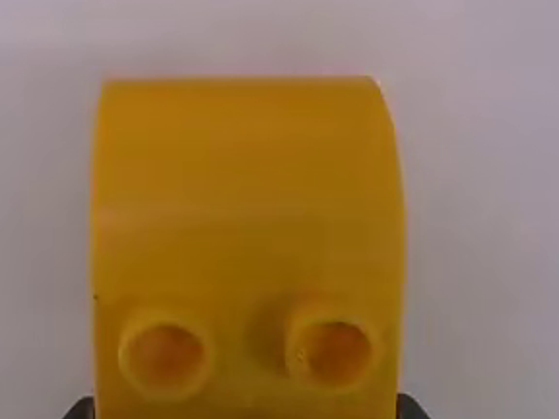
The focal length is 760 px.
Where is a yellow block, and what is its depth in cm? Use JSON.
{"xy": [247, 196], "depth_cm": 7.4}
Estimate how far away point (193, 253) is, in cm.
7.4
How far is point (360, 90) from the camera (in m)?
0.084
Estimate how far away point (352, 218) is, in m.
0.074
